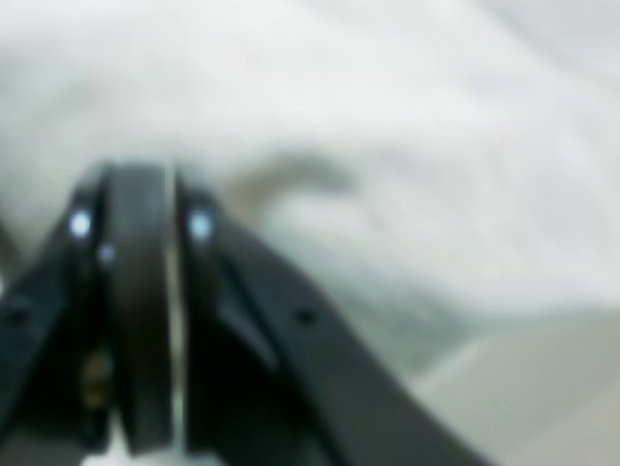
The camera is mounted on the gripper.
Of the spot at (19, 363) and the spot at (616, 246), the one with the larger depth is the spot at (616, 246).
Between the spot at (501, 436) and the spot at (404, 412), the one lying at greater depth is the spot at (501, 436).
The 3D distance between the spot at (619, 145) and the spot at (453, 1) comes to 6 centimetres.
The spot at (619, 145) lies at roughly 19 centimetres from the camera.
